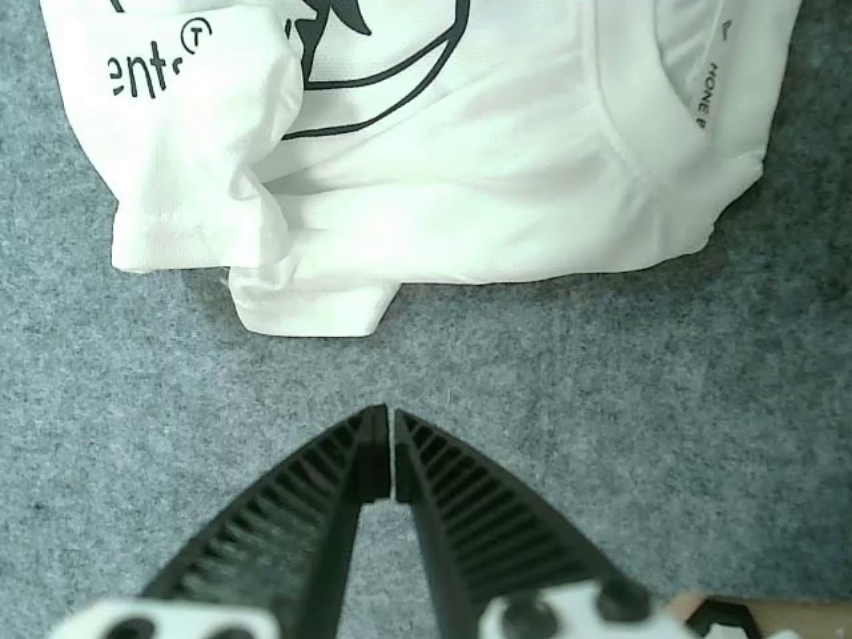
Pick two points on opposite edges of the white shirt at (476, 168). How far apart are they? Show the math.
Real size ~ 23.3 cm
Opposite edges: (95, 168), (763, 168)
Size in the image = 763 - 95 = 668 px
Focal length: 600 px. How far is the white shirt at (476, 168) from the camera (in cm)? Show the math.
Depth = focal length * real size / size in the image = 600 * 23.3 / 668 = 20.9 cm
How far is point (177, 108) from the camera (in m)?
0.185
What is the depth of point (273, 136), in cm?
18.8
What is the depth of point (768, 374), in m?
0.194
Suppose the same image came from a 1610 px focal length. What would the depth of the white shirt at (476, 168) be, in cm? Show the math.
Depth = focal length * real size / size in the image = 1610 * 23.3 / 668 = 56.2 cm
